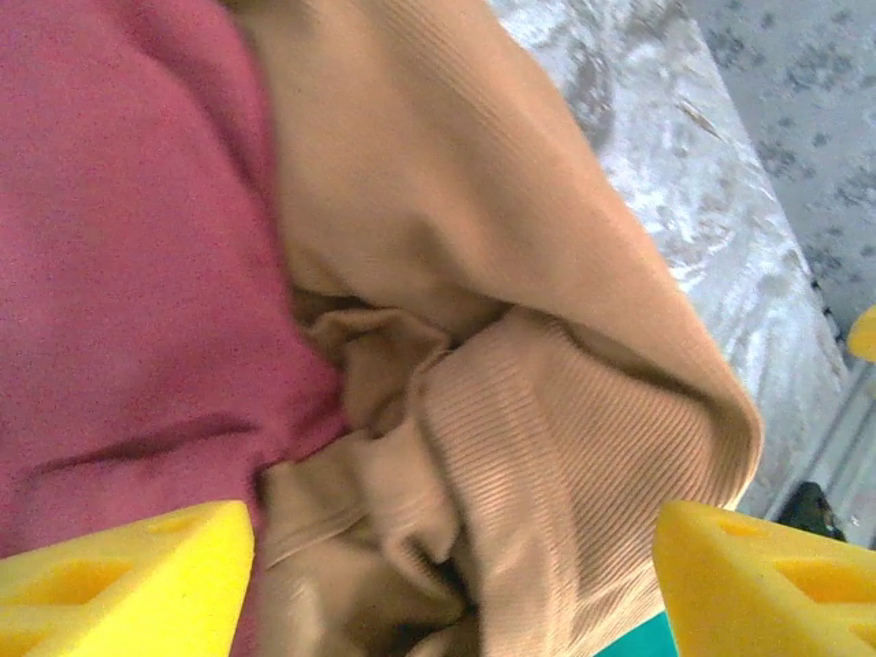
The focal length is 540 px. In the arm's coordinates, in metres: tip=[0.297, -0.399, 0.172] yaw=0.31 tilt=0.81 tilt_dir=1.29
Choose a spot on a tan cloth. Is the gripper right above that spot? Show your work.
Tan cloth: at (542, 393)
Where the gripper would land: (328, 494)
Offset right in the image ≈ 0.034 m
Offset up in the image ≈ 0.026 m
Image right, in the arm's axes = (cos(yaw), sin(yaw)) = (cos(0.31), sin(0.31)) = (0.952, 0.305)
Image up, in the arm's axes = (-sin(yaw), cos(yaw)) = (-0.305, 0.952)
Move = offset right × image right + offset up × image up = 0.034 × (0.952, 0.305) + 0.026 × (-0.305, 0.952) = (0.024, 0.035) m
Target = tip + move = (0.297, -0.399) + (0.024, 0.035) = (0.321, -0.364) m
Length of the move = √(0.024² + 0.035²) = 0.042 m
Lined up (within 0.02 m)? 0.042 ≥ 0.02, so no
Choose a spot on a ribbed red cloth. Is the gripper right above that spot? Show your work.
Ribbed red cloth: at (162, 377)
Where the gripper would land: (328, 494)
Offset right in the image ≈ -0.046 m
Offset up in the image ≈ 0.030 m
Image right, in the arm's axes = (cos(yaw), sin(yaw)) = (cos(0.31), sin(0.31)) = (0.952, 0.305)
Image up, in the arm's axes = (-sin(yaw), cos(yaw)) = (-0.305, 0.952)
Move = offset right × image right + offset up × image up = -0.046 × (0.952, 0.305) + 0.030 × (-0.305, 0.952) = (-0.053, 0.015) m
Target = tip + move = (0.297, -0.399) + (-0.053, 0.015) = (0.244, -0.384) m
Length of the move = √((-0.053)² + 0.015²) = 0.055 m
Lined up (within 0.02 m)? 0.055 ≥ 0.02, so no
